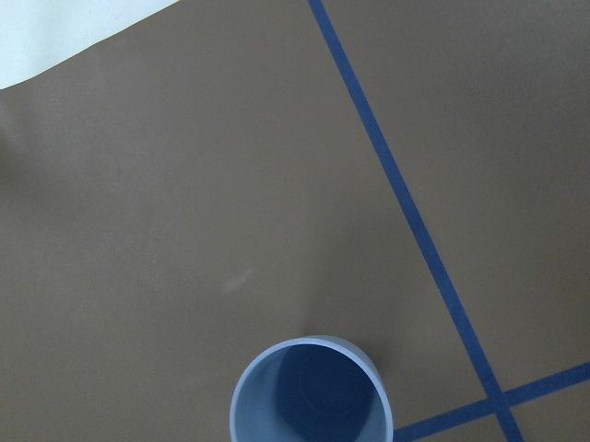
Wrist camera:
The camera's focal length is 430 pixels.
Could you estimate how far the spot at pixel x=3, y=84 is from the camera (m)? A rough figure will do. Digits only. 0.41
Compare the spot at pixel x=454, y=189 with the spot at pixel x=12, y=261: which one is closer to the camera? spot at pixel x=454, y=189
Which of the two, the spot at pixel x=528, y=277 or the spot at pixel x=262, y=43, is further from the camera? spot at pixel x=262, y=43
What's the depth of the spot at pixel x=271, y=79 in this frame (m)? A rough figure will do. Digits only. 0.35
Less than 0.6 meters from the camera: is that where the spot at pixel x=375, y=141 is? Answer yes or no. Yes
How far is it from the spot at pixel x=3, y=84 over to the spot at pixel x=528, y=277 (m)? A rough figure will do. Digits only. 0.48
